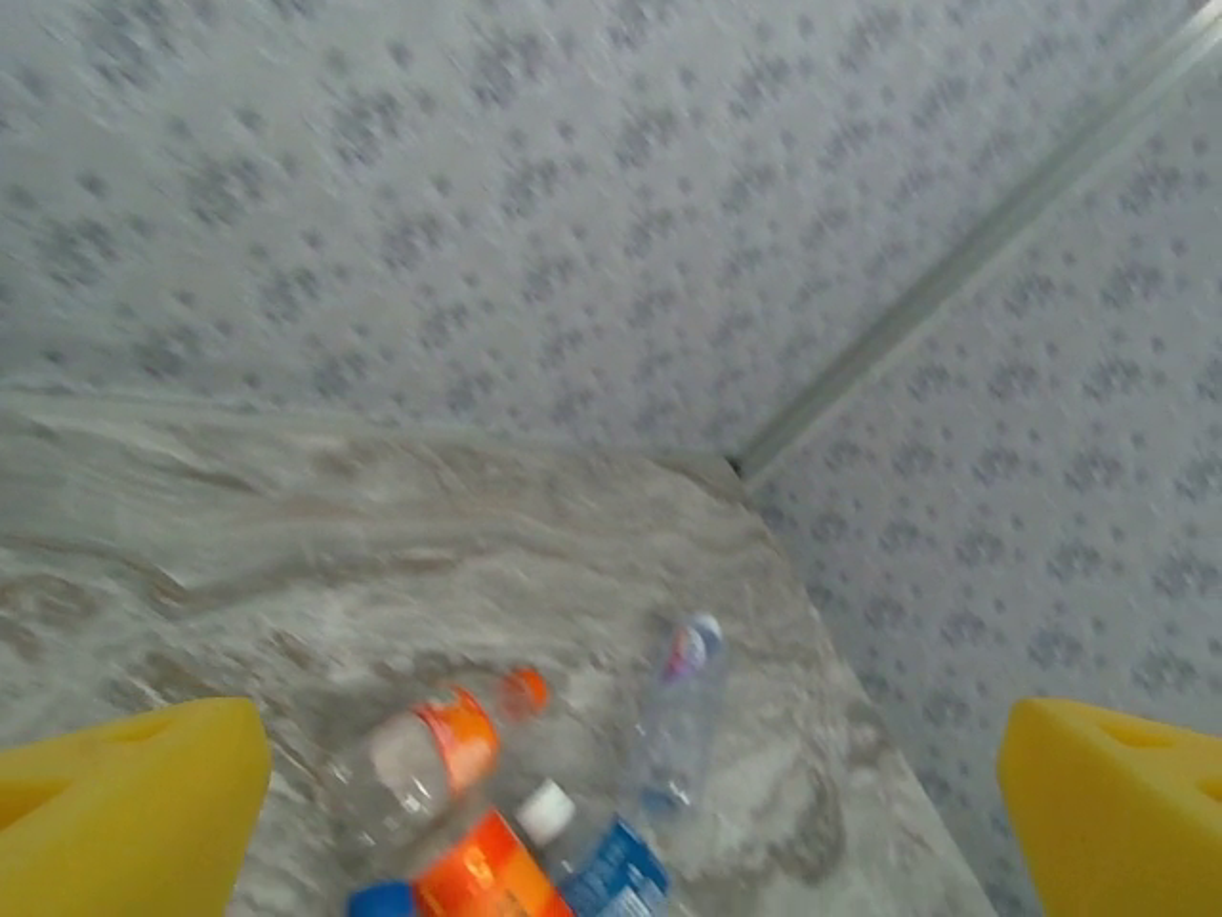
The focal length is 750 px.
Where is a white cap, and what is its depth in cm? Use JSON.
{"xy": [545, 812], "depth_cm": 42.6}
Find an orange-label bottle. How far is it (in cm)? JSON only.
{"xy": [485, 877], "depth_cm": 36.5}
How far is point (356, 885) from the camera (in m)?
0.383
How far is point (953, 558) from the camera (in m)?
0.782
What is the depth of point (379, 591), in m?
0.507
